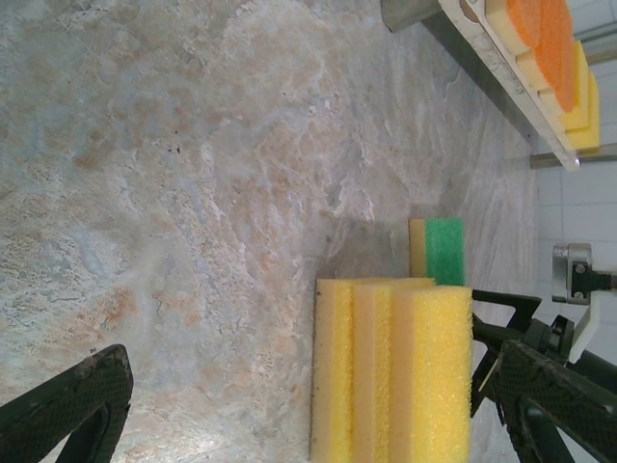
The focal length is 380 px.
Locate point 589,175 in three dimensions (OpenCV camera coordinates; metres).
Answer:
(0.516, -0.106, 0.683)

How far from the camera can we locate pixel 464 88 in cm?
42.0

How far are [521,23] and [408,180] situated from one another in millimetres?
146

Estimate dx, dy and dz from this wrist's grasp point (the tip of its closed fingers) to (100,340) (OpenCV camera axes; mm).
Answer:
(-82, 9, 52)

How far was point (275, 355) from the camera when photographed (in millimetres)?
213

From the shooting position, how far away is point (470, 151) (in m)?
0.430

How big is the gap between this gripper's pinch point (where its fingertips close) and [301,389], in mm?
145

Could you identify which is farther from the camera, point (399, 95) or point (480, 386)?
point (399, 95)

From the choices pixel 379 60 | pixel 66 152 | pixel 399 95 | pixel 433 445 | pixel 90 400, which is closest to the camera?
pixel 90 400

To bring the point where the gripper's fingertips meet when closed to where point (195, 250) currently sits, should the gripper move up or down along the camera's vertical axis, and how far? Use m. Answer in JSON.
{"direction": "up", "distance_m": 0.025}

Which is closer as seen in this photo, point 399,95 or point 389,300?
point 389,300

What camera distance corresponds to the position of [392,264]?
30.5 centimetres

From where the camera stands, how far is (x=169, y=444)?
16.7 cm

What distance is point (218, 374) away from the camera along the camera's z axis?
0.610 feet

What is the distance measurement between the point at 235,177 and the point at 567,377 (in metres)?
0.160

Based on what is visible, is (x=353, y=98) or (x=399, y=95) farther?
(x=399, y=95)

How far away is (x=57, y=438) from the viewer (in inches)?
2.71

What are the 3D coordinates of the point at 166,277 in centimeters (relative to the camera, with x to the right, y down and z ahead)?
(-6.3, 1.9, 16.7)

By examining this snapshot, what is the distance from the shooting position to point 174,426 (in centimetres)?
16.8

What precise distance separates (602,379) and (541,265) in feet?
1.704

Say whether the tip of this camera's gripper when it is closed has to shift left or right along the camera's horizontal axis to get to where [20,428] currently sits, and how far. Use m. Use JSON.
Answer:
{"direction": "left", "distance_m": 0.048}

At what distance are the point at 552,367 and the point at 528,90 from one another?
38.0 centimetres

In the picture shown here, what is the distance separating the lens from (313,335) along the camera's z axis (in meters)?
0.236

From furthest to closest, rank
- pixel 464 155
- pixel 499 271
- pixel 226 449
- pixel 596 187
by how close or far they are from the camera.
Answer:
pixel 596 187, pixel 499 271, pixel 464 155, pixel 226 449

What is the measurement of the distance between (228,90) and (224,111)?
0.47 inches

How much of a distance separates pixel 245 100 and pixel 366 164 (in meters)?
0.113

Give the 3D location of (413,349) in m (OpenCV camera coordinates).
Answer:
(0.058, 0.064, 0.206)
